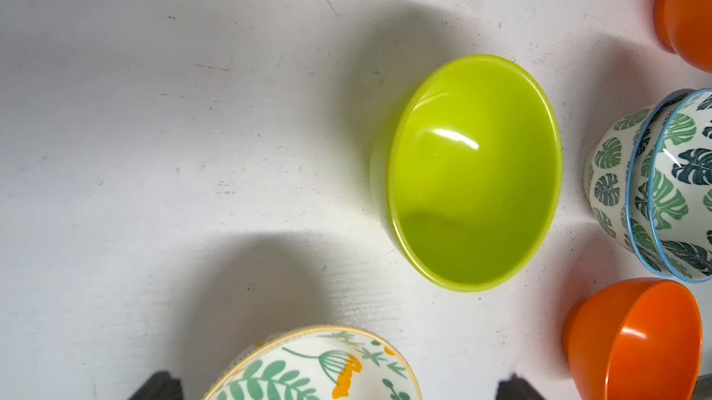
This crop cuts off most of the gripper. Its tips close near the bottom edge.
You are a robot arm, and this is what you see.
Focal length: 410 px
1. Relative to my fingertips, how far to the side is the leaf-print bowl located at <699, 174>, in centimetres?
26.9 centimeters to the right
2. How far from the tips of my gripper is the lime green bowl located at <473, 166>, in centimetres?
18.0 centimeters
3. Along the approach direction, how far must the gripper still advance to reach the leaf-print bowl located at <699, 174>, in centimetres?
20.8 centimeters
